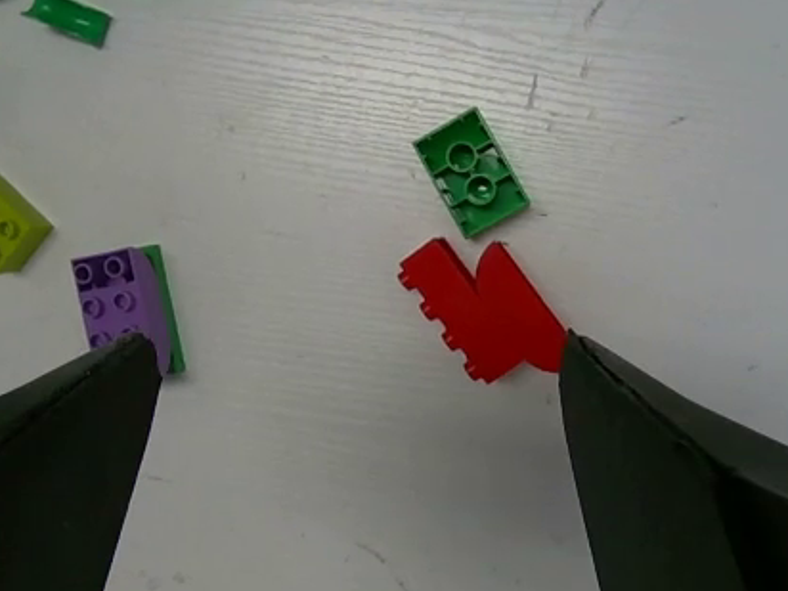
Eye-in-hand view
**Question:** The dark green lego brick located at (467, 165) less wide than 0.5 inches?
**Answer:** Nope

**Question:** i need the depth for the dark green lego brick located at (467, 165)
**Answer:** 32.6 centimeters

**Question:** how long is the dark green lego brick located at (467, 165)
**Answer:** 4.7 centimeters

